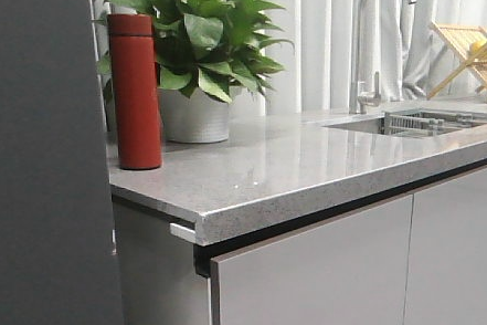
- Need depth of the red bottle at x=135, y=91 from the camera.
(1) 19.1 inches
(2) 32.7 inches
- 2
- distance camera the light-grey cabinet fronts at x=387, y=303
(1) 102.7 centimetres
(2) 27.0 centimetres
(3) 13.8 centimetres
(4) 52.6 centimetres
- 1
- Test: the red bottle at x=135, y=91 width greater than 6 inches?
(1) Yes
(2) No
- 2
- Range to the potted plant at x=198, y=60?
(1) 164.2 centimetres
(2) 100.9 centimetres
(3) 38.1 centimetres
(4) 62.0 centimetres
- 2
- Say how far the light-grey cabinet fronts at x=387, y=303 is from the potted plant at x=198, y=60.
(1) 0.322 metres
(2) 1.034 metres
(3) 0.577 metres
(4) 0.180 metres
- 3
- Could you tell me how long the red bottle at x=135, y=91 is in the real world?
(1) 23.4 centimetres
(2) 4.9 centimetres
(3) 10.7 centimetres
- 1
